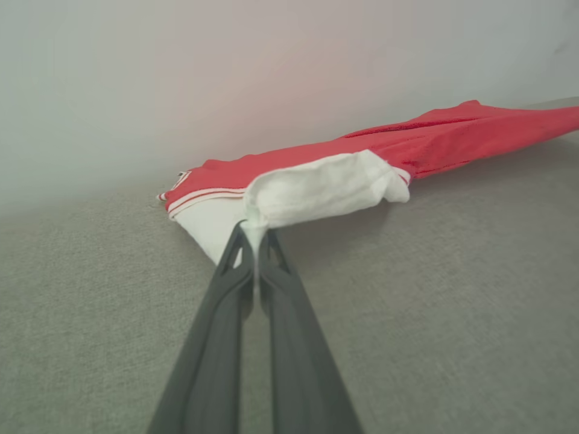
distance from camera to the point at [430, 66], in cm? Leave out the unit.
50.5
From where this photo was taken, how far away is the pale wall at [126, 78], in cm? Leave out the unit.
35.3
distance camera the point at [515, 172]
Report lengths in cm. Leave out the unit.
28.3
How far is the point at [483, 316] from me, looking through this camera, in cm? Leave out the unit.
17.7
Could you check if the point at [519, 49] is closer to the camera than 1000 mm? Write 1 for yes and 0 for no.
1
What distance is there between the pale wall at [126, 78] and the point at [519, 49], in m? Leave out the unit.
0.685
